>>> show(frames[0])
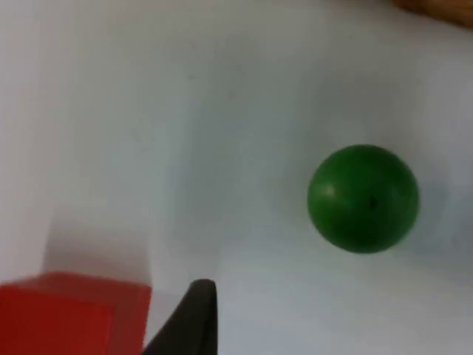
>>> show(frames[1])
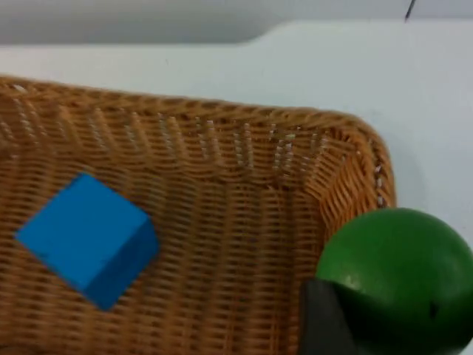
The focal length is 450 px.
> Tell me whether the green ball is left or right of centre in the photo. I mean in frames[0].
Right.
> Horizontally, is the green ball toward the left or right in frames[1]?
Right.
